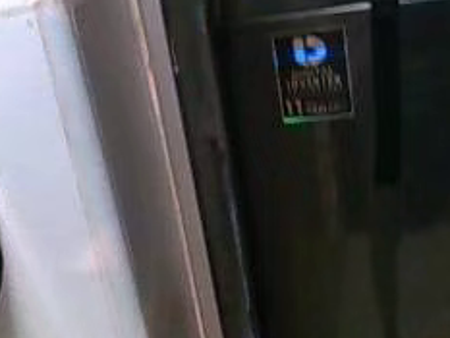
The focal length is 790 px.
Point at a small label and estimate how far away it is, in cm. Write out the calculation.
Position in the image: (309, 60)
Opposite edges: (307, 31), (318, 121)
Span in the image = sqrt((318 - 307)^2 + (121 - 31)^2) = 91 px
Real span: about 5.5 cm
Depth = focal length * real span / span in the image = 790 * 5.5 / 91 = 47.7 cm
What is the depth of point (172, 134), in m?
0.452
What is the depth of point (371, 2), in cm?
44.8
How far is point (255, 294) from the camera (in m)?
0.530
